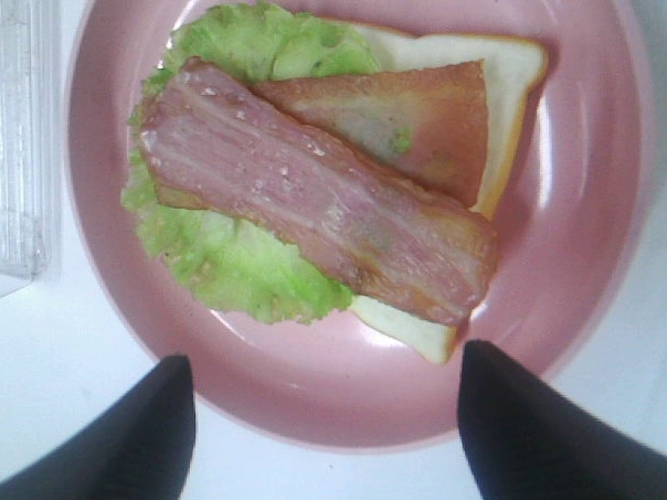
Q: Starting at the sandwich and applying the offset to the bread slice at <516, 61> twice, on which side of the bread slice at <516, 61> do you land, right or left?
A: right
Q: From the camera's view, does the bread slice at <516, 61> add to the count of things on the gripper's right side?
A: yes
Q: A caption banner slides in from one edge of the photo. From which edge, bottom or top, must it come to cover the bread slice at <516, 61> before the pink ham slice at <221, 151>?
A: top
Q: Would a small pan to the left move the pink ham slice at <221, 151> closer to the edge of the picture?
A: no
